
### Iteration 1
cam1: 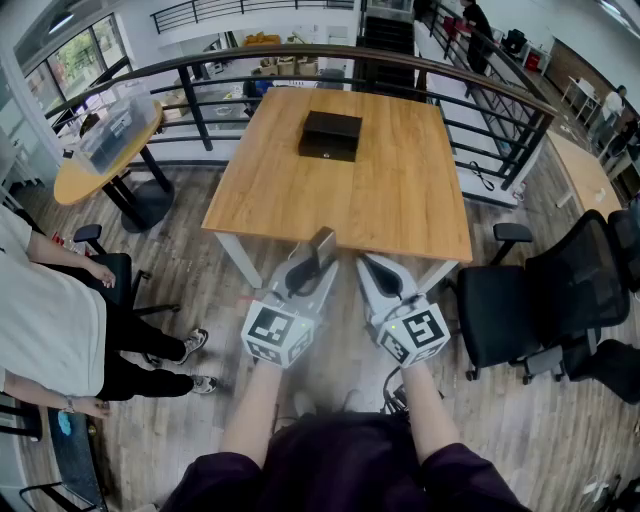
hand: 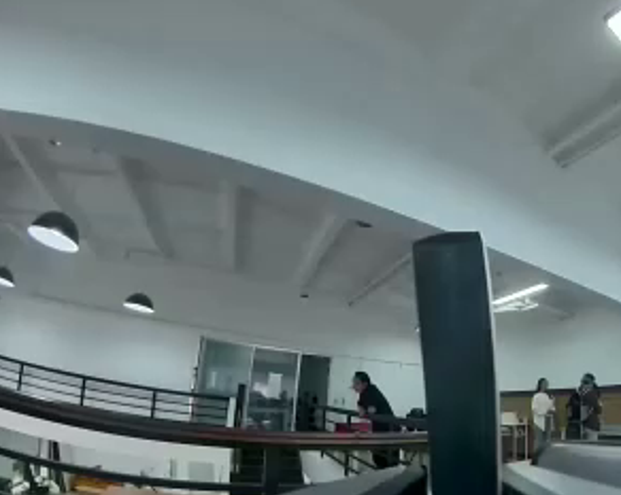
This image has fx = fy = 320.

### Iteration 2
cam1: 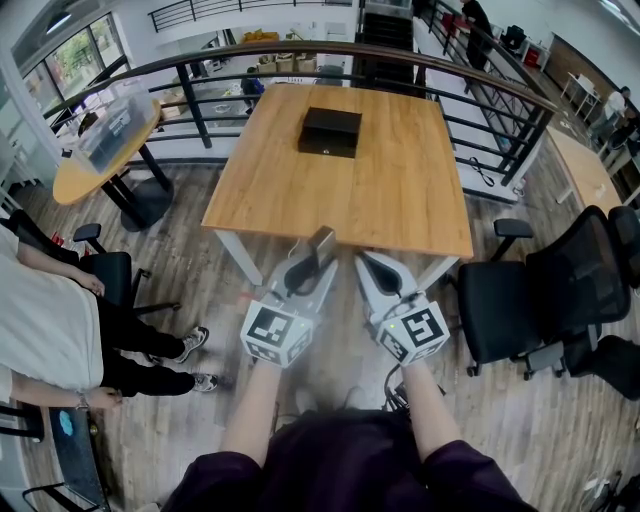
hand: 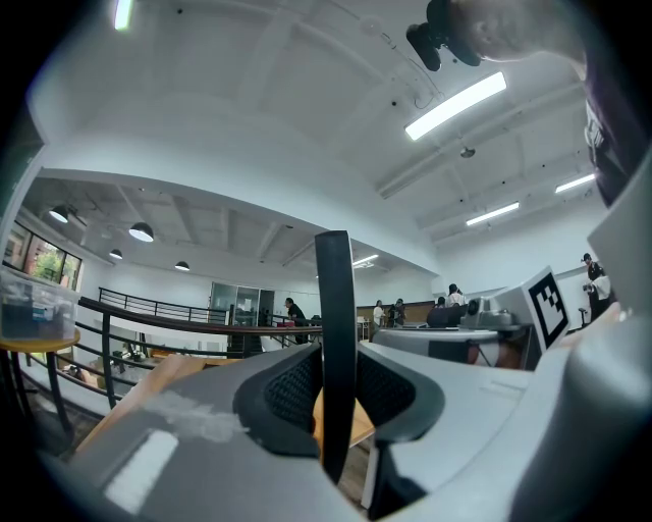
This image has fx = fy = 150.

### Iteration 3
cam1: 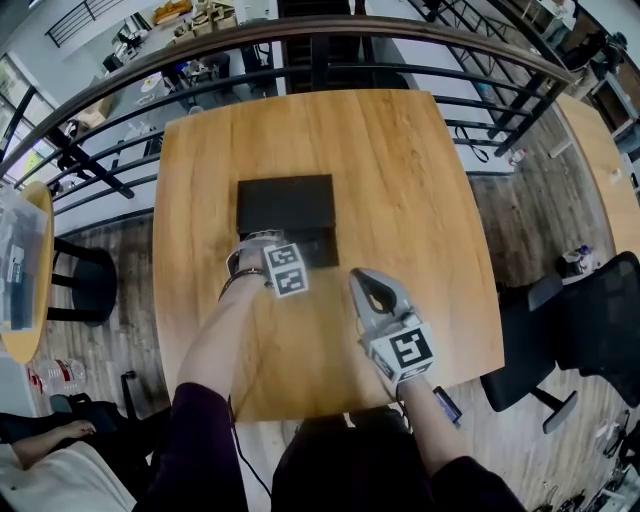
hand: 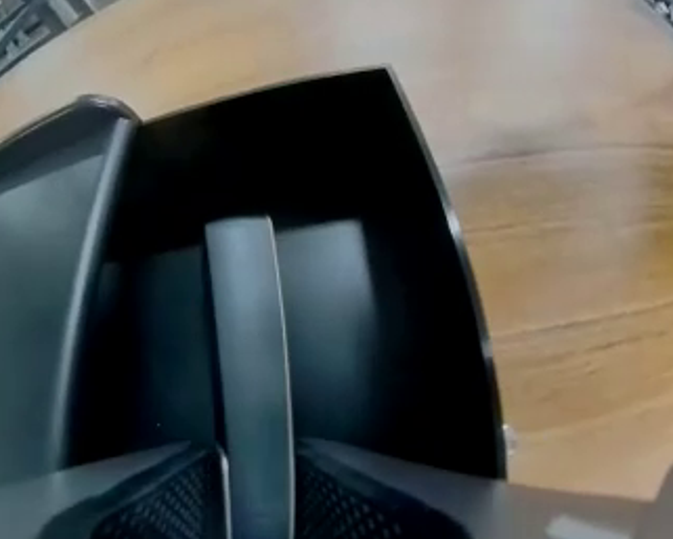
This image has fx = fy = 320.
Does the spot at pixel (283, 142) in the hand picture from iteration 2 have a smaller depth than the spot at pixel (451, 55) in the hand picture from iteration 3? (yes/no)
no
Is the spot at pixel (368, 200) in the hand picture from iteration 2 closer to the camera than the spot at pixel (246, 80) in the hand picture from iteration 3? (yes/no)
no
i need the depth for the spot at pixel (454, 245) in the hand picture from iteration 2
about 342 centimetres
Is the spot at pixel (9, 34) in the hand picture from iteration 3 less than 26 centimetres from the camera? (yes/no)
no
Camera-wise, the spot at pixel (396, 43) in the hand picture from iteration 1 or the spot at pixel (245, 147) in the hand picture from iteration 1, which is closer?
the spot at pixel (245, 147) in the hand picture from iteration 1
